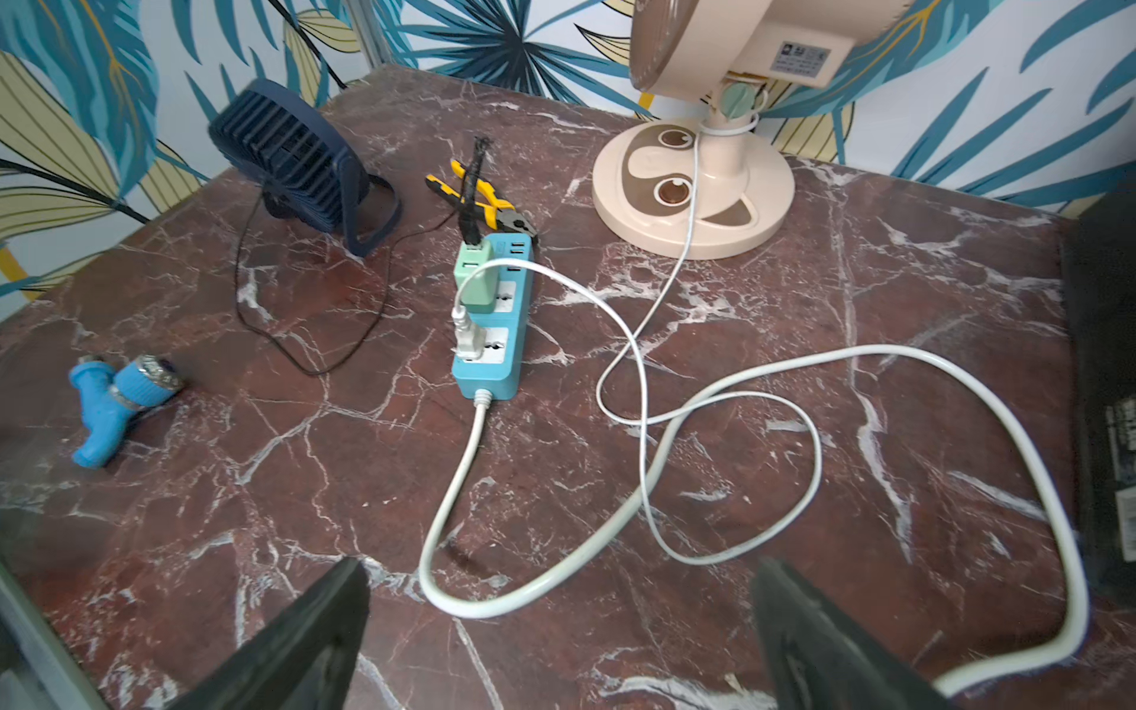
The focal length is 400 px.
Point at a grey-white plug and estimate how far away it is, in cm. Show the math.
Location: (471, 333)
Edges: (466, 308), (472, 359)
Span in pixels = √((472 − 466)² + (359 − 308)²) = 51 px
True span ≈ 4.1 cm
Depth = focal length × true span / span in pixels = 400 × 4.1 / 51 = 32.2 cm
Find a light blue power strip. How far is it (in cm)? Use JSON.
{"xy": [491, 373], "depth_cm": 31.7}
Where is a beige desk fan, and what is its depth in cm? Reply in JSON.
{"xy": [716, 48], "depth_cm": 26.0}
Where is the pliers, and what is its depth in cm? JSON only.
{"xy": [499, 213], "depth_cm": 44.3}
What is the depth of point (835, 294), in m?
0.373
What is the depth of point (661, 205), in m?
0.414
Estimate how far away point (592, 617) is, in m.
0.253
